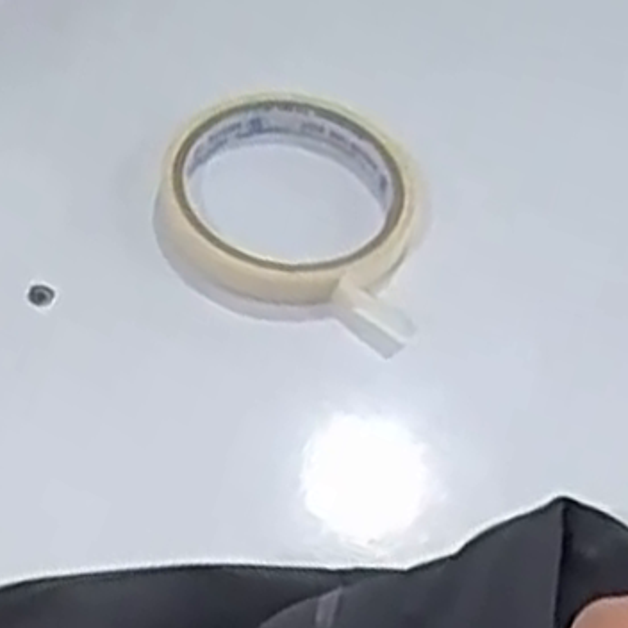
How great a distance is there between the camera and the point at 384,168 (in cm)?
50.1

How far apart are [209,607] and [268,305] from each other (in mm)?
132

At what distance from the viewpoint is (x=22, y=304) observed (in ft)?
1.510

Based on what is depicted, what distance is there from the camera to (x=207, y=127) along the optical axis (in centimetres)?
50.9

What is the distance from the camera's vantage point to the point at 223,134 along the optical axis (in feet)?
1.683

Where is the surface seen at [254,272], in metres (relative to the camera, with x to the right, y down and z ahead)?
(-0.020, -0.014, 0.461)

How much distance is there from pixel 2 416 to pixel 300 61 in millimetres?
1448

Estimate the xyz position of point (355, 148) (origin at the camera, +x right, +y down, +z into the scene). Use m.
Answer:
(0.015, -0.061, 0.509)

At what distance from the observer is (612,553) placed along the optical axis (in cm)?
36.1

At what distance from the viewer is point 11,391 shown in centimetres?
45.5

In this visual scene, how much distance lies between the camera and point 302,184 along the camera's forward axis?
20.38 inches

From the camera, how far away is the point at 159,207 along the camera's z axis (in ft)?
1.566

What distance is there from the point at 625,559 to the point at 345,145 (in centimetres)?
20.9

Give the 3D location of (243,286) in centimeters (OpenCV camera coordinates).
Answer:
(-2.4, -0.9, 46.3)

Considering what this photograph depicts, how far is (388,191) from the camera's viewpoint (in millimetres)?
497
